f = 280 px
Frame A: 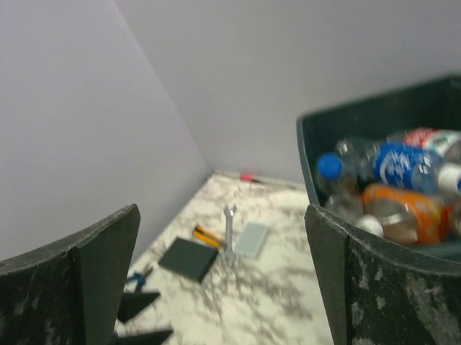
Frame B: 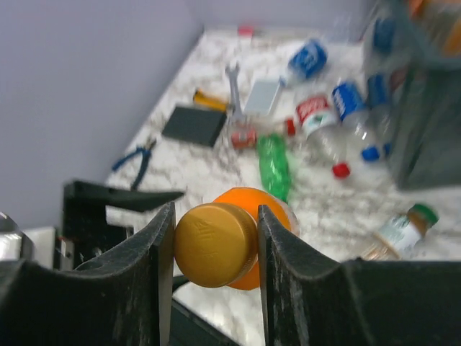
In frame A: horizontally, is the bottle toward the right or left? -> Right.
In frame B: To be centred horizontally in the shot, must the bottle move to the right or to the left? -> Left.
